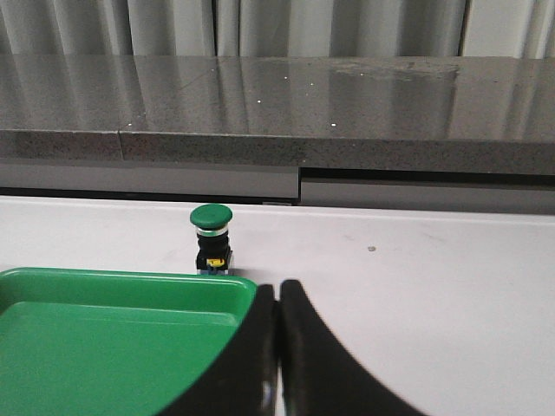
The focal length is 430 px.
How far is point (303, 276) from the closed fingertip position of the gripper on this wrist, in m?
0.32

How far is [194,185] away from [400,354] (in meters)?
0.34

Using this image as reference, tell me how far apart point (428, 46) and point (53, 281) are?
0.95 m

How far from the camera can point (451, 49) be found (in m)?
1.01

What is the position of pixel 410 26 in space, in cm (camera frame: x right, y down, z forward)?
(30.9, -39.1, 98.1)

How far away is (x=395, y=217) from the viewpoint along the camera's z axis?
527mm

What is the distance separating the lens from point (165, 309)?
38.3 centimetres

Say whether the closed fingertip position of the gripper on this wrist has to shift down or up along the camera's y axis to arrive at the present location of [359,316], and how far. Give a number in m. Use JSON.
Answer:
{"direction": "down", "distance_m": 0.072}

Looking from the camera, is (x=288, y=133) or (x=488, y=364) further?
(x=288, y=133)

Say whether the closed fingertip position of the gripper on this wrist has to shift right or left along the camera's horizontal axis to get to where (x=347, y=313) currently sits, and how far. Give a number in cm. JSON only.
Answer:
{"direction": "right", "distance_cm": 6.1}

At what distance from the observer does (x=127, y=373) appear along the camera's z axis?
1.052ft

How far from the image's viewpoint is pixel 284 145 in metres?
0.51

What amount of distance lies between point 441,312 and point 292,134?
256 millimetres

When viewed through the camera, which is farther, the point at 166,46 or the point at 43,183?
the point at 166,46

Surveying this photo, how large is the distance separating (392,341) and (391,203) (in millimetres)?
237

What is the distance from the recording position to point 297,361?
0.248ft

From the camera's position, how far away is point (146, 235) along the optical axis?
50.1cm

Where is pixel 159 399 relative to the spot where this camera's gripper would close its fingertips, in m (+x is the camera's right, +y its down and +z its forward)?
(-0.083, 0.109, 0.183)

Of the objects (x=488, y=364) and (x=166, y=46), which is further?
(x=166, y=46)

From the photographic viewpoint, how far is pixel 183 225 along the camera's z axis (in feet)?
1.70

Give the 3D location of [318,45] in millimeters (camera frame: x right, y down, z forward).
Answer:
(95, -328, 922)

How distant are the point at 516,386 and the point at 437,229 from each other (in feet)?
0.72

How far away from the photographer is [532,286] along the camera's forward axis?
41.1 cm

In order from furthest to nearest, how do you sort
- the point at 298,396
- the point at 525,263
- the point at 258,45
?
the point at 258,45
the point at 525,263
the point at 298,396

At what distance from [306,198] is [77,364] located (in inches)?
12.91

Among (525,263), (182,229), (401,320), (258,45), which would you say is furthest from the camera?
(258,45)

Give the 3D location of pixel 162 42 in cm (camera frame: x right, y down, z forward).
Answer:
(-26.2, -36.5, 100.5)
